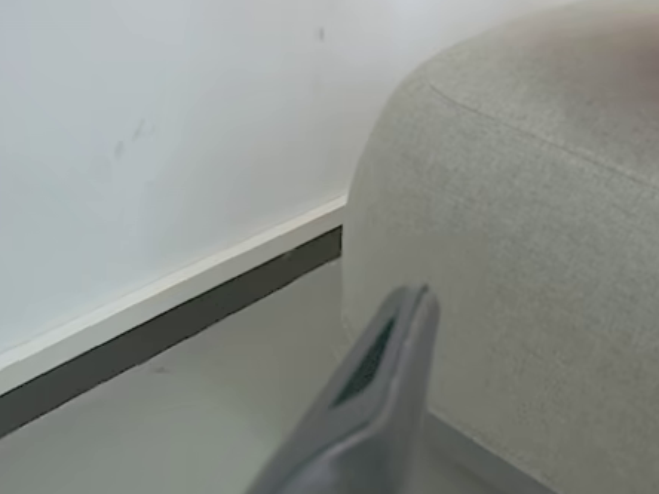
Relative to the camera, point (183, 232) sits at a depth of 70.1 cm.
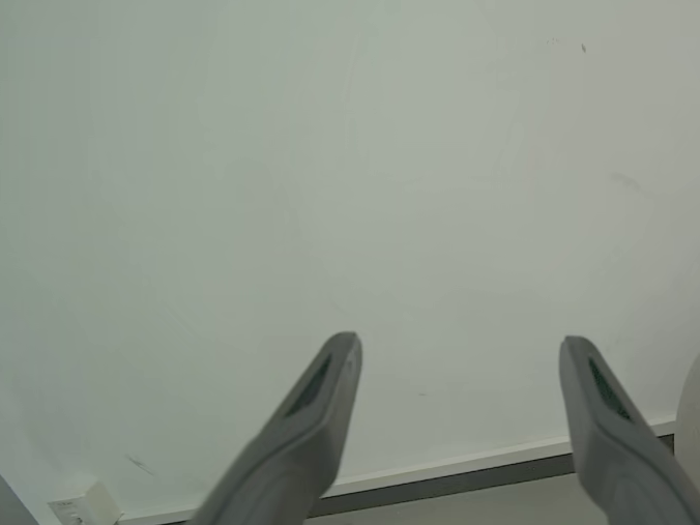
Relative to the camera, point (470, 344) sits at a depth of 70.9 cm.
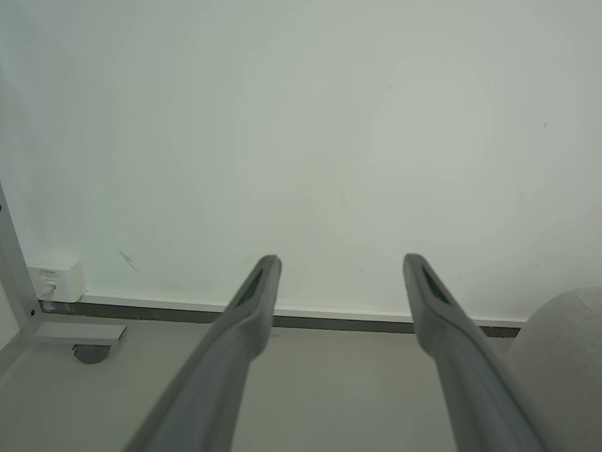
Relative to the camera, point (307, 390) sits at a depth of 65.6 cm.
